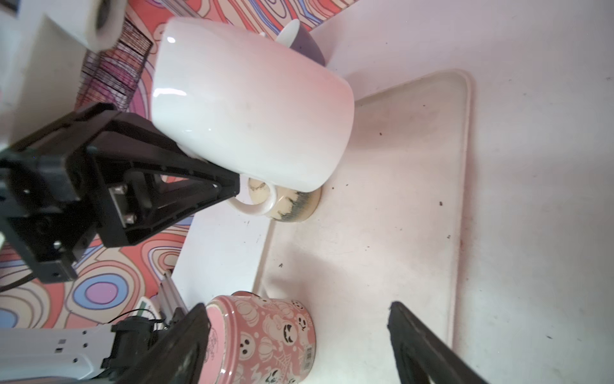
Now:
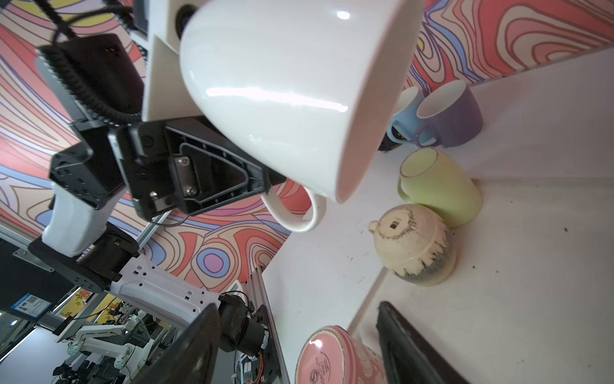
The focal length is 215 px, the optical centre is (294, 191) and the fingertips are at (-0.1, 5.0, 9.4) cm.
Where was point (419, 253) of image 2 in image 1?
[284, 192]
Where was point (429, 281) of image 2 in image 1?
[304, 214]
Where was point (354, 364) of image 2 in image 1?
[235, 322]
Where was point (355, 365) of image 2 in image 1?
[237, 323]
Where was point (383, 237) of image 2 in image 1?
[253, 189]
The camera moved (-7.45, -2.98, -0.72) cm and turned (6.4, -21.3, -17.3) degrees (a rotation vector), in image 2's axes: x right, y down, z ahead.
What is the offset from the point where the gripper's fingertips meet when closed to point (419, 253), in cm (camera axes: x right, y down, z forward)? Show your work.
Same point in image 1: (284, 192)
Lens distortion: small
With the camera's turn undone = (284, 192) rotated by (-6.4, 21.3, 17.3) degrees = (362, 226)
Shift in x = 362 - 419 = -57 px
Pixels from centre = 362 - 294 = 68 px
Depth = (focal length * move right - pixels from centre * move ahead) / shift = (215 * (-7.45) - 68 * (-0.72)) / (-57) = (-1601.75 - (-48.96)) / (-57) = -1552.79 / (-57) = 27.2 cm
Right of the camera ≈ 15.8 cm
Down from the camera ≈ 7.4 cm
From the fingertips = (right, down, depth) - fingertips = (15.8, 7.4, 27.2) - (-0.1, 5.0, 9.4) = (15.9, 2.4, 17.8) cm
If I closed now, would that point be between the fingertips? no
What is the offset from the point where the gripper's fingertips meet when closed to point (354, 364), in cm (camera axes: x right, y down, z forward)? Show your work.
Same point in image 1: (235, 322)
Lens distortion: small
With the camera's turn undone = (235, 322) rotated by (-6.4, 21.3, 17.3) degrees = (274, 335)
Shift in x = 274 - 354 = -80 px
Pixels from centre = 274 - 294 = -20 px
Depth = (focal length * move right - pixels from centre * move ahead) / shift = (215 * (-7.45) - (-20) * (-0.72)) / (-80) = (-1601.75 - 14.4) / (-80) = -1616.15 / (-80) = 20.2 cm
Right of the camera ≈ 5.6 cm
Down from the camera ≈ 15.3 cm
From the fingertips = (right, down, depth) - fingertips = (5.6, 15.3, 20.2) - (-0.1, 5.0, 9.4) = (5.7, 10.3, 10.8) cm
If I closed now, would that point be between the fingertips? no
